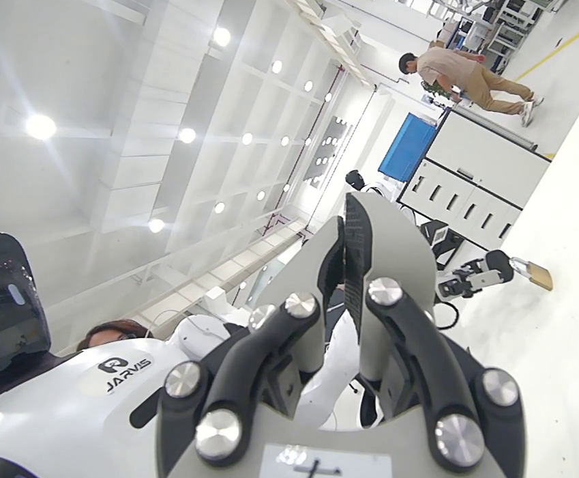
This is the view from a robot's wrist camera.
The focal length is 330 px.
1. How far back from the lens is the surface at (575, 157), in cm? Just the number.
51.3
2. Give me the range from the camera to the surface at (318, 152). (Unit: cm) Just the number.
712.5
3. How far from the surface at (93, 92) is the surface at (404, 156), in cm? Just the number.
317.2
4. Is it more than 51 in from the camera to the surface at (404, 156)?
yes
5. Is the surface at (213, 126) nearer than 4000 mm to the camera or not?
no
